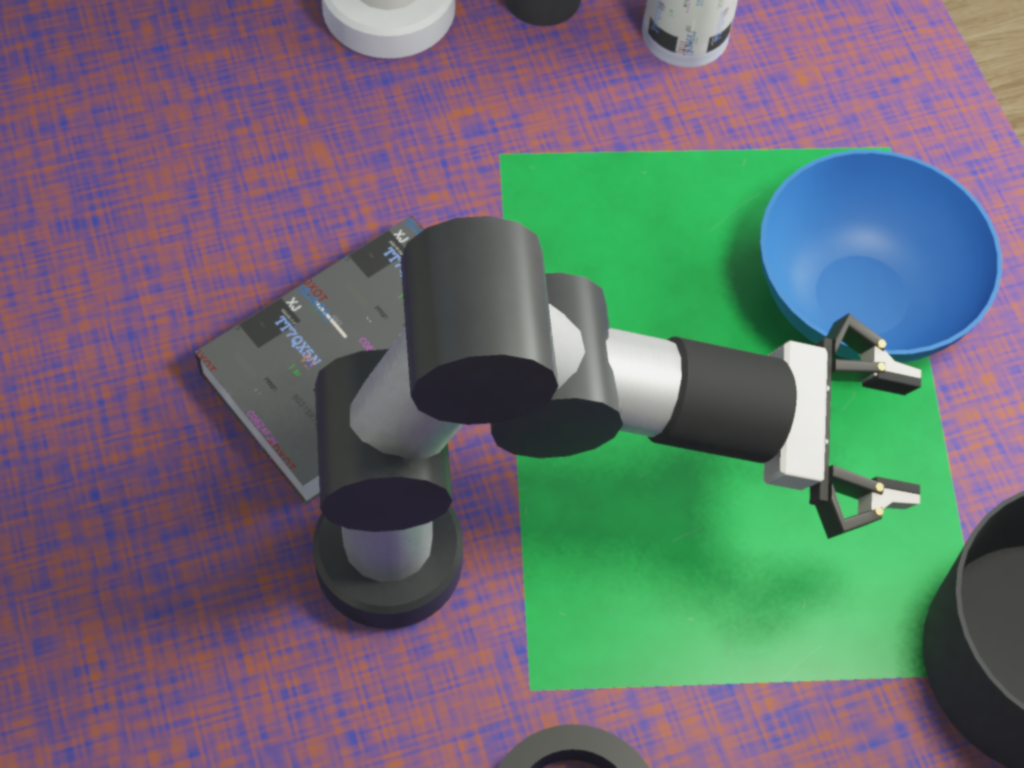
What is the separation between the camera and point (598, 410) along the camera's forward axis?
0.987m

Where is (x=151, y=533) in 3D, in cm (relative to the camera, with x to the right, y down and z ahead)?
(-24.4, 10.1, 118.9)

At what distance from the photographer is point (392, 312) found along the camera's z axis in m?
1.243

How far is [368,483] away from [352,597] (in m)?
0.178

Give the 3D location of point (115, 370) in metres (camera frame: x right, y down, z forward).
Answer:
(-0.281, -0.010, 1.247)

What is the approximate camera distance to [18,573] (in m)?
1.172

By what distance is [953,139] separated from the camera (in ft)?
4.508

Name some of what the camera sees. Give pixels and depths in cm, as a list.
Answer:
- bowl (880, 252): 131.4 cm

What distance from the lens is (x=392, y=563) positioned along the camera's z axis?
1.117m

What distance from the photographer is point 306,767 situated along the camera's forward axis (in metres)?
1.118

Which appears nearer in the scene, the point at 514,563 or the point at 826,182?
the point at 514,563

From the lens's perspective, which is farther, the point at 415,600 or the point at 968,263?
the point at 968,263

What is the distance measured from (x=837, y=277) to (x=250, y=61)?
48.6cm

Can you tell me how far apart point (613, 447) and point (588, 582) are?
0.340ft

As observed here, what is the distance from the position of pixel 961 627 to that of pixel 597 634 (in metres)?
0.237

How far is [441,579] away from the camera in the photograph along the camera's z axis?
1144 mm

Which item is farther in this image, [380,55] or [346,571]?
[380,55]

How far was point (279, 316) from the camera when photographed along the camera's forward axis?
123.7cm
